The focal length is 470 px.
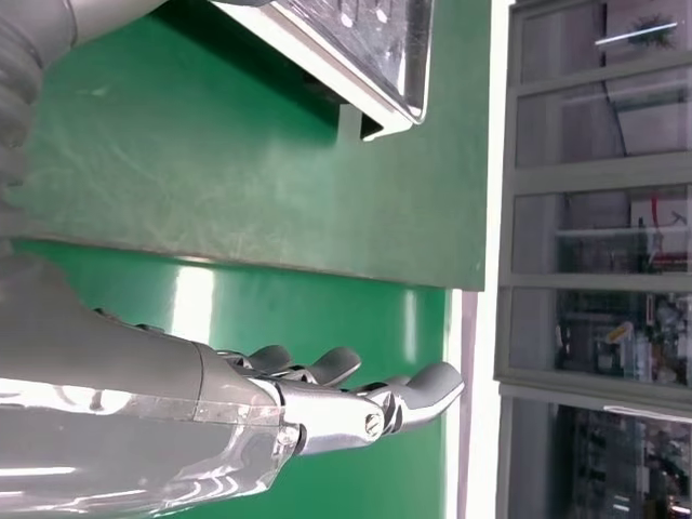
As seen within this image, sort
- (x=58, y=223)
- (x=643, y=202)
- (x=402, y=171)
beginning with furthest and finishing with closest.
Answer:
(x=643, y=202)
(x=402, y=171)
(x=58, y=223)

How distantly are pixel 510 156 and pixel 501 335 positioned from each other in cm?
98.7

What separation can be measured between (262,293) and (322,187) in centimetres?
10.9

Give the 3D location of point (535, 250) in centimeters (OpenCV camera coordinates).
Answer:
(102.5, -5.0, 253.8)

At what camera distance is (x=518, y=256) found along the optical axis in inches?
100.93

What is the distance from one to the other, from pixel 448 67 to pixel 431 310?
0.34 m

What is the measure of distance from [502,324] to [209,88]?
2478 mm

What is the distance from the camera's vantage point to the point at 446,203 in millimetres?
624

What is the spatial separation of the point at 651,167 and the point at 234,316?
8.049ft

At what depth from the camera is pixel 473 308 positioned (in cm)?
237.0

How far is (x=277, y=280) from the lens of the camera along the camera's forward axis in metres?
0.43

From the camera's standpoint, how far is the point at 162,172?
292mm

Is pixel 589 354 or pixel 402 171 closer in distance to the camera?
pixel 402 171

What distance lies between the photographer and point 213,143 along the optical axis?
323 millimetres

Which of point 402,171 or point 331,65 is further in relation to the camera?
point 402,171

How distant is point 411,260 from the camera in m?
0.55

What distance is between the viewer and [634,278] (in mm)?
2222

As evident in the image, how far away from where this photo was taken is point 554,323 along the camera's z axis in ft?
8.13

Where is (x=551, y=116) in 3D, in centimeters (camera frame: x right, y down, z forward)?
(111.4, -77.7, 254.2)

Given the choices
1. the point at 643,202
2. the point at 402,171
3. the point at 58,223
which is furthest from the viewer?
the point at 643,202

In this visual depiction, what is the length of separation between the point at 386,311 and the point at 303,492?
23.4cm

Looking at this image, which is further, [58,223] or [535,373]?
[535,373]

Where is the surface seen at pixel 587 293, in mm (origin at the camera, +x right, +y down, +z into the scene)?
(1227, 173, 2379)
